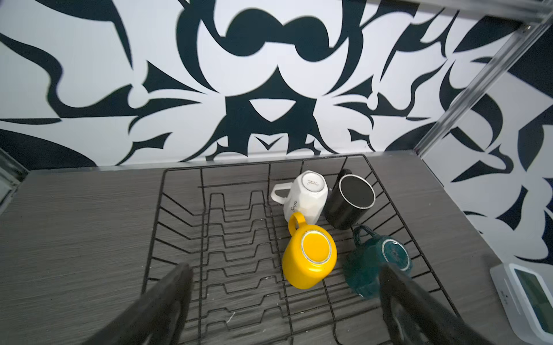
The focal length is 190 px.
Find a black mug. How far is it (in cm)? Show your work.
Location: (352, 198)
Opposite edges: (332, 226), (362, 178)
Apparent size = √((362 - 332)² + (226 - 178)²) = 57 px
Real size ≈ 12.1 cm
Depth = focal length × real size / apparent size = 190 × 12.1 / 57 = 40.3 cm
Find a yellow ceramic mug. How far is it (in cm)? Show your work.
Location: (310, 253)
Opposite edges: (286, 248), (336, 256)
Apparent size = √((336 - 286)² + (256 - 248)²) = 51 px
Real size ≈ 8.3 cm
Depth = focal length × real size / apparent size = 190 × 8.3 / 51 = 30.9 cm
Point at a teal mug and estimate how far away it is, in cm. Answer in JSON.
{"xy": [381, 249], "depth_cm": 31.8}
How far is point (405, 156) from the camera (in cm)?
70.4
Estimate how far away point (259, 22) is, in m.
0.360
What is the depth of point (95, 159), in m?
0.489
